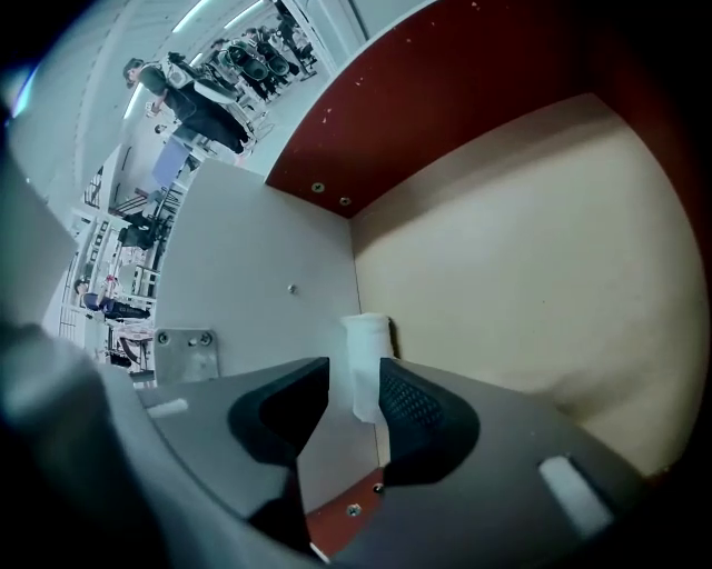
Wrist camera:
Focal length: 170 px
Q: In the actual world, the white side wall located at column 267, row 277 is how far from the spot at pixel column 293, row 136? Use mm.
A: Straight line: 99 millimetres.
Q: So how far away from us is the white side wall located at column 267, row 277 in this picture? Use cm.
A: The camera is 11 centimetres from the white side wall located at column 267, row 277.
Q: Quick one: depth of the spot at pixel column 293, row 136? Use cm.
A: About 9 centimetres from the camera.
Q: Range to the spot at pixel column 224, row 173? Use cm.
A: Somewhere near 10 centimetres.
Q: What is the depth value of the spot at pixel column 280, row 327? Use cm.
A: The depth is 12 centimetres.
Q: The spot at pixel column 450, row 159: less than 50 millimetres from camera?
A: nope
